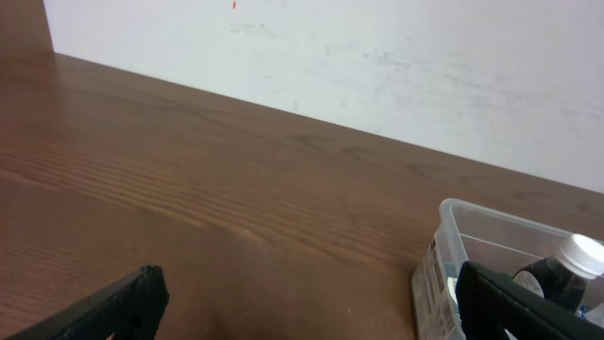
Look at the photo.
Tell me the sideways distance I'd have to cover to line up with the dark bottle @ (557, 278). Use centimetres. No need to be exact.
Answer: Approximately 21 cm to the right.
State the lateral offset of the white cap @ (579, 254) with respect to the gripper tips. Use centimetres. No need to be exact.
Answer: Roughly 21 cm to the right.
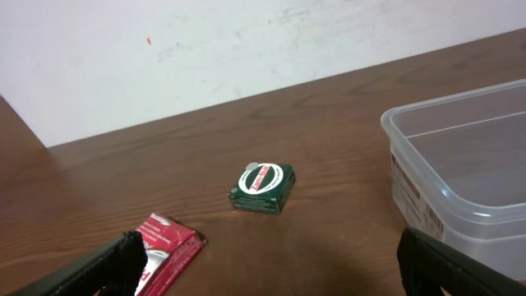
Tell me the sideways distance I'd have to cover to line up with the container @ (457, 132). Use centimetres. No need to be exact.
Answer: Approximately 20 cm to the right.
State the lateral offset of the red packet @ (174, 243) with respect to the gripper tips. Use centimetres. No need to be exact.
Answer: Roughly 9 cm to the left.
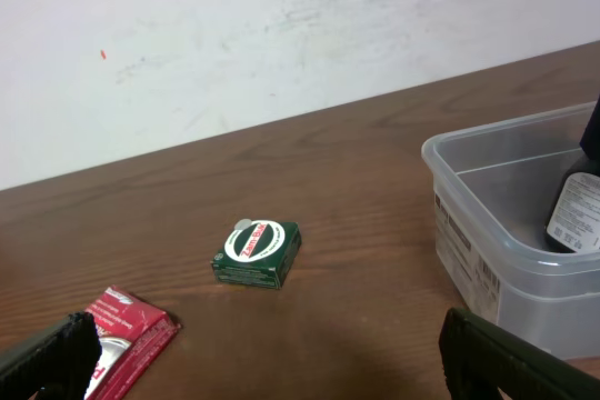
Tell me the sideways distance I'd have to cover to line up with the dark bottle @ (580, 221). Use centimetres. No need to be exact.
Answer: Approximately 20 cm to the right.
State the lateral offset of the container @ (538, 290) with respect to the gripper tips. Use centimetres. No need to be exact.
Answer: Roughly 14 cm to the right.
